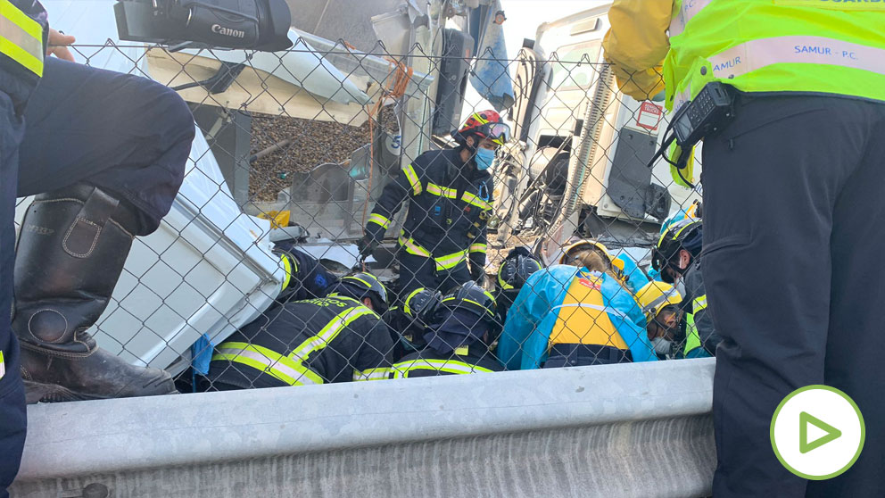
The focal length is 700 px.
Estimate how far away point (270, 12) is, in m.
1.565
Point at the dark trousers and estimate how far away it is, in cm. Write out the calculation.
Pixel: (427, 275)
Endpoints: (400, 273), (470, 277)
Apparent span = sqrt((470 - 400)^2 + (277 - 273)^2) = 70 px
Real span: about 37.6 cm
Distance = focal length * real span / apparent span = 700 * 37.6 / 70 = 376.0 cm
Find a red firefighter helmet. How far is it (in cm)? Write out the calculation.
Pixel: (483, 128)
Endpoints: (451, 132), (509, 127)
Apparent span = sqrt((509 - 451)^2 + (132 - 127)^2) = 58 px
Real span: about 29.1 cm
Distance = focal length * real span / apparent span = 700 * 29.1 / 58 = 351.2 cm
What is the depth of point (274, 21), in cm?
157.5
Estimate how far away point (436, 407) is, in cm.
147.4
